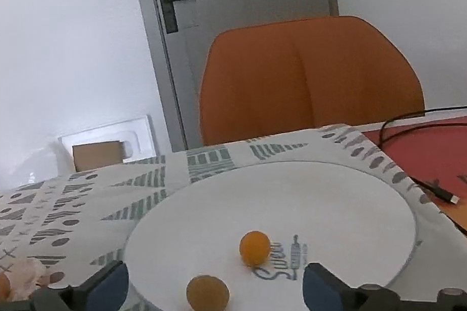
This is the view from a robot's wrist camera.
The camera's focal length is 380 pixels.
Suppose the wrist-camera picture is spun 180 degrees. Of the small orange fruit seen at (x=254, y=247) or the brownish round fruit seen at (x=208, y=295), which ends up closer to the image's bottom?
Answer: The small orange fruit.
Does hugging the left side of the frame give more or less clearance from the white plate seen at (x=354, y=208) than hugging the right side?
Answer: More.
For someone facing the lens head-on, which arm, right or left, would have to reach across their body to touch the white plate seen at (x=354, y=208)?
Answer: Right.
